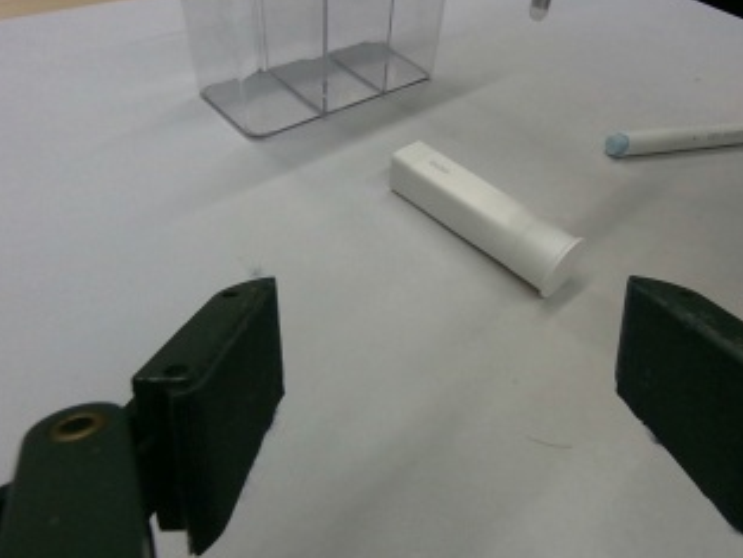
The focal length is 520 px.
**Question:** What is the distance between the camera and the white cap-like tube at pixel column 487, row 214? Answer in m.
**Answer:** I'd estimate 0.206 m.

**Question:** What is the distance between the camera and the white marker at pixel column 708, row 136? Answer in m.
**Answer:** I'd estimate 0.290 m.

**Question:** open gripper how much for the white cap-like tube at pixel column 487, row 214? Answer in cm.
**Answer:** I'd say 2.4 cm.

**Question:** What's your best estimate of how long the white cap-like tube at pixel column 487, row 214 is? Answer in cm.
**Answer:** I'd say 9.1 cm.

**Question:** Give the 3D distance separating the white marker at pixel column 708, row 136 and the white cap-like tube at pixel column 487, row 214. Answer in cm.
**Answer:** I'd say 17.0 cm.

